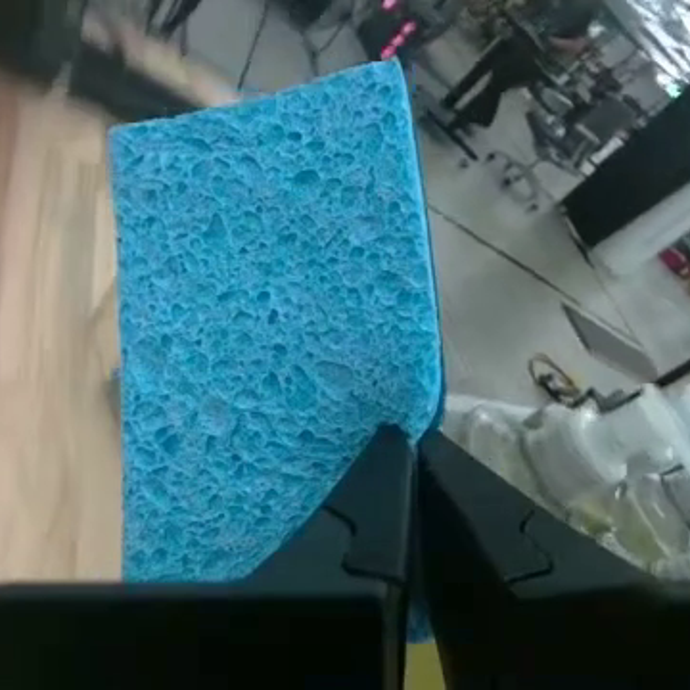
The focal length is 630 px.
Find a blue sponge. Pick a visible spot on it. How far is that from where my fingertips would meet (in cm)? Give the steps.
Where the fingertips would meet: at (408, 454), depth ≈ 10.9 cm
Blue sponge: at (280, 328), depth ≈ 12.0 cm
Ahead = object depth - fingertip depth = 12.0 - 10.9 = 1.1 cm
Right of the fingertips ≈ -2.3 cm
Down from the fingertips ≈ -2.2 cm
Distance = sqrt(ahead^2 + right^2 + down^2) = sqrt(1.1^2 + (-2.3)^2 + (-2.2)^2) = 3.4 cm
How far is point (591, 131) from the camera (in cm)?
478.4
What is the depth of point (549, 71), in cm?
468.4
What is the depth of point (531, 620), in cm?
5.5
